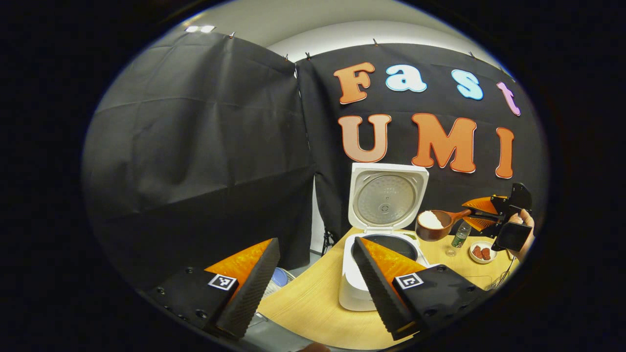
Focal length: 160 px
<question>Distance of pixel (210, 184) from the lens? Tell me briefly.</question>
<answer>Around 18.3 inches.</answer>
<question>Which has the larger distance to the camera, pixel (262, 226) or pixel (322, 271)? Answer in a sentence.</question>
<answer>Pixel (262, 226) is more distant.</answer>
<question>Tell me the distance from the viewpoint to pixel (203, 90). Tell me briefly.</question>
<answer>About 16.3 inches.</answer>
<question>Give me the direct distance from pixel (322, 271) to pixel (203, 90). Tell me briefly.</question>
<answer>Close to 36.7 inches.</answer>
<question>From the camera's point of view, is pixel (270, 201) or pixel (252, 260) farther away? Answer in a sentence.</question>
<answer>My answer is pixel (270, 201).</answer>
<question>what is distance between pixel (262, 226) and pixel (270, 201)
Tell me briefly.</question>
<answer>About 6.2 inches.</answer>
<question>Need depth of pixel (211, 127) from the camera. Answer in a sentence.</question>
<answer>I'd say 18.6 inches.</answer>
